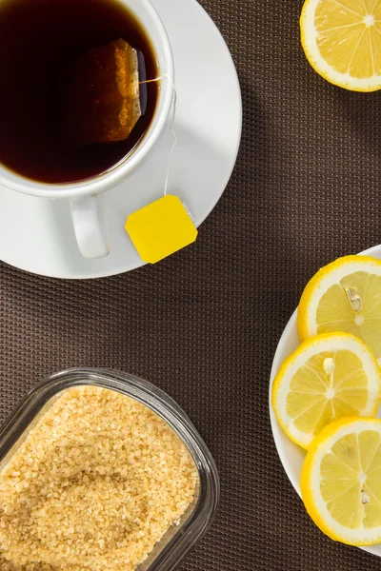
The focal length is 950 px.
Checking: how far is the tea bag at pixel (102, 95) from my camera right now? Use a full sentence.
In camera coordinates, the tea bag at pixel (102, 95) has a depth of 41.6 centimeters.
Checking: how far is the cup handle from my camera right now? Use a full sentence.
In camera coordinates, the cup handle has a depth of 38.9 centimeters.
Checking: how far is the yellow paper tag from my camera right now? Use a full sentence.
In camera coordinates, the yellow paper tag has a depth of 43.6 centimeters.
Checking: how far is the point at (27, 412) from my camera right now? Use a full sentence.
In camera coordinates, the point at (27, 412) has a depth of 47.3 centimeters.
Checking: how far is the point at (217, 428) from my camera right now? Use a full sentence.
In camera coordinates, the point at (217, 428) has a depth of 49.0 centimeters.
